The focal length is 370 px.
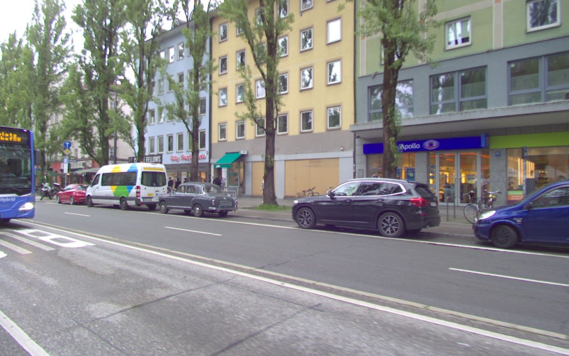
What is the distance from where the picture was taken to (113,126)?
90.3 feet

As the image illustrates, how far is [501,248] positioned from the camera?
8953 mm

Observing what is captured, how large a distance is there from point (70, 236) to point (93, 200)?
14.6m

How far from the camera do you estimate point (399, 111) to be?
1605 centimetres

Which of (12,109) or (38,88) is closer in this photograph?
(38,88)

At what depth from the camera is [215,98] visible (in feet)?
106

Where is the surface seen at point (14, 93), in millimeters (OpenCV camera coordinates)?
(-34742, -10601, 45093)

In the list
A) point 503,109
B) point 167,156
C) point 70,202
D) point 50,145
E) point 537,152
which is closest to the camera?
point 503,109

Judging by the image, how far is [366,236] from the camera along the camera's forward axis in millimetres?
10622

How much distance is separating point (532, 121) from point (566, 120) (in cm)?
123

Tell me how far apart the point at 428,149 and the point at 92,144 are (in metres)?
28.1

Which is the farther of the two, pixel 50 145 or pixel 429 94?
pixel 50 145

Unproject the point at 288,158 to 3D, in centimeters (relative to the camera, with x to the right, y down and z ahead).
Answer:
(24, -142, 2698)

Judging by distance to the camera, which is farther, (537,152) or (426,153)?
(426,153)

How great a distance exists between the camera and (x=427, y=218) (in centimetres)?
1001

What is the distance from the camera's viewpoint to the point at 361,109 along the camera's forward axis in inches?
919

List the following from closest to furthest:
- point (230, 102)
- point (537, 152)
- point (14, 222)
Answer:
1. point (14, 222)
2. point (537, 152)
3. point (230, 102)

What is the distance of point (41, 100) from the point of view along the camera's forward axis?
40.3 metres

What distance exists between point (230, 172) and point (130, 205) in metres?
12.9

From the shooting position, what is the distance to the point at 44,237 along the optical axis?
873cm

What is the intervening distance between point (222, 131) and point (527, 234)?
26.5 metres

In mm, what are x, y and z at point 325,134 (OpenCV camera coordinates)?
(2726, -2865, 25135)

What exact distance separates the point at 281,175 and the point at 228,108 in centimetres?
825
